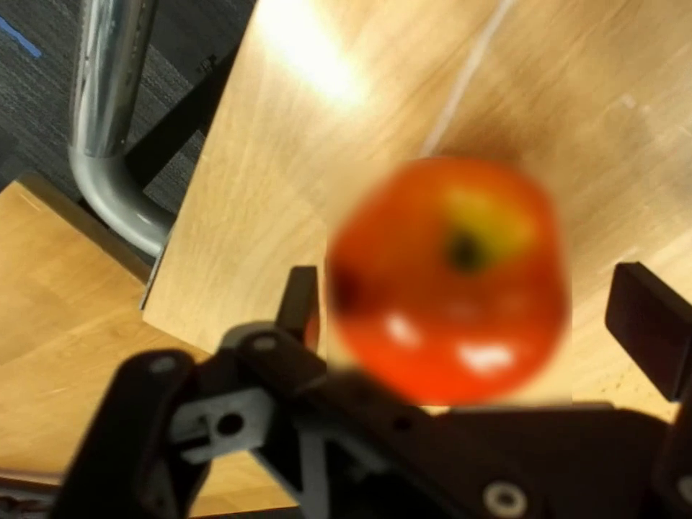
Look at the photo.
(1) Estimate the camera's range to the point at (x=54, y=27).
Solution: About 1127 millimetres from the camera.
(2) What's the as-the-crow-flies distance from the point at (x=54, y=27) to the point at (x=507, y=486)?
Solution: Around 1322 millimetres, point to point.
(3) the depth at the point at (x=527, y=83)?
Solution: Somewhere near 153 millimetres.
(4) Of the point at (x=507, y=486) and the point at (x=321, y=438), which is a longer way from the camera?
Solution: The farther one is the point at (x=321, y=438).
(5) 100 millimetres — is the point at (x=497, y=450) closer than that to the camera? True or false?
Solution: true
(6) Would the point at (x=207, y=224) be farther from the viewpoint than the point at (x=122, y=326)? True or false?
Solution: false
